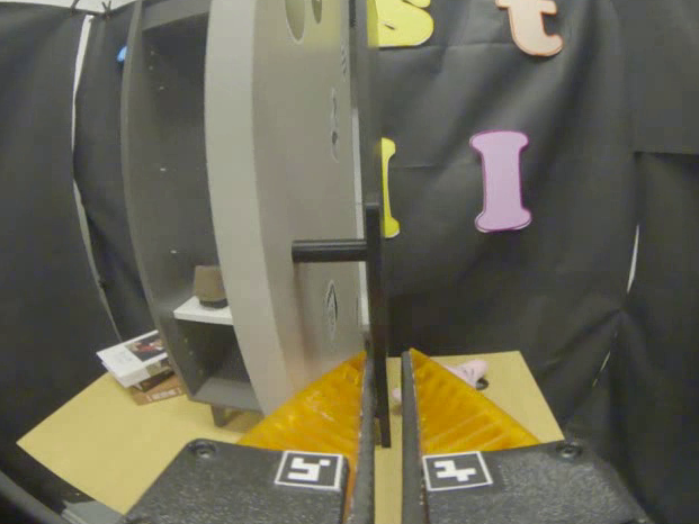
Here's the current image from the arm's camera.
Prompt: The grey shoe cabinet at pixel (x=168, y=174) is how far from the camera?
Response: 23.5 in

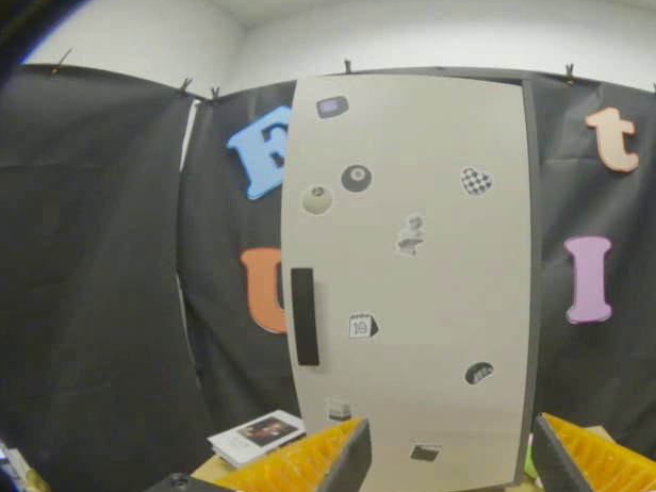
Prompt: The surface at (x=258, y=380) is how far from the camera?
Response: 43.6 in

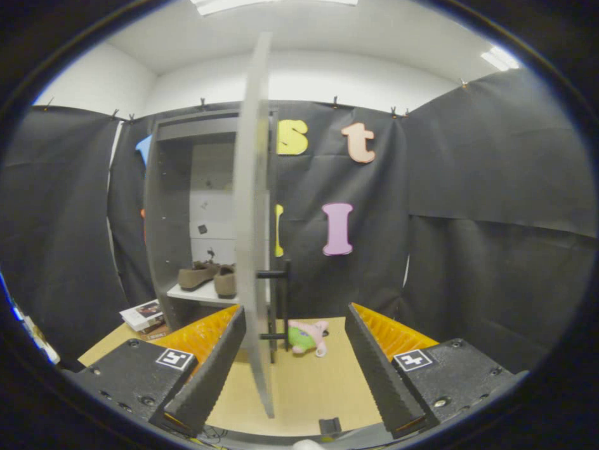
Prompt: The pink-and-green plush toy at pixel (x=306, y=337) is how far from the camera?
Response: 29.7 in

